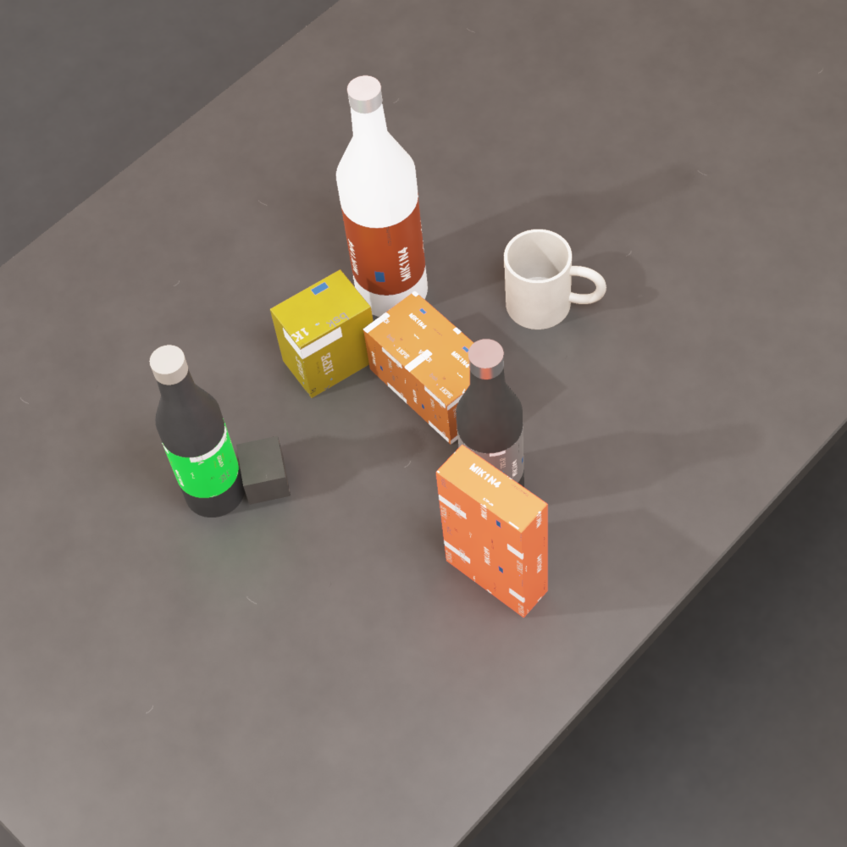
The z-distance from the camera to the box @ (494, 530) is 4.4 ft.
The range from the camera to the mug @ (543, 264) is 5.4 ft.
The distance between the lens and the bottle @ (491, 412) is 4.5 ft.
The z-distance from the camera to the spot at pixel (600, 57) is 6.0 ft.
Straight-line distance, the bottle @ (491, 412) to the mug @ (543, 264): 1.0 ft.
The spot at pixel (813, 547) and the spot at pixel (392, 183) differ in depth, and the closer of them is the spot at pixel (392, 183).
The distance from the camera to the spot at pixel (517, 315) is 5.3 ft.
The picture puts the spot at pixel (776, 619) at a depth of 7.0 ft.
